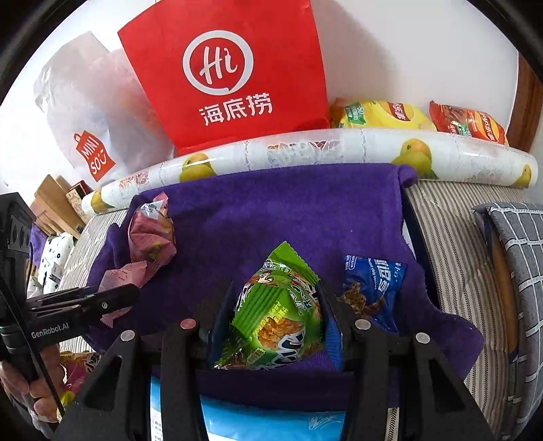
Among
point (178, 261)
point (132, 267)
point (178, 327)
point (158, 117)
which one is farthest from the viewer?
point (158, 117)

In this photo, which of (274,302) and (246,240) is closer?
(274,302)

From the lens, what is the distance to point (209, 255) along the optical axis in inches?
8.02

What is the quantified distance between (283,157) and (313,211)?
0.206 ft

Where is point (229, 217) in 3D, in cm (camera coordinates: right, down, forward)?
(-5.1, -1.5, 22.9)

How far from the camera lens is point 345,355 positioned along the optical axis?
61mm

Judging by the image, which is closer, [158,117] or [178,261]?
[178,261]

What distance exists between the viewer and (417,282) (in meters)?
0.120

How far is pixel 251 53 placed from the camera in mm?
158

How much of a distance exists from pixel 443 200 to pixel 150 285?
1.150 feet

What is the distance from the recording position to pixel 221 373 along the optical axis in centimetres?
13.2

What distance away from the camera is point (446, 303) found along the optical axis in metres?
0.129

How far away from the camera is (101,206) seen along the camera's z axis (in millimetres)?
287

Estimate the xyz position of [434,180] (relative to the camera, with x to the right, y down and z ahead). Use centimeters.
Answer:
(20.4, -6.5, 20.8)

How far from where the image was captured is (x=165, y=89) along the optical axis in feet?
0.632

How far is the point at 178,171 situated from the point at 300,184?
0.149 meters

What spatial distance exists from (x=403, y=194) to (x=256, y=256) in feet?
0.486

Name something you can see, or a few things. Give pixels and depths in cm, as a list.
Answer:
- red bag (230,74): 18.1 cm
- blue packet (373,288): 13.5 cm
- green snack packet (278,311): 7.9 cm
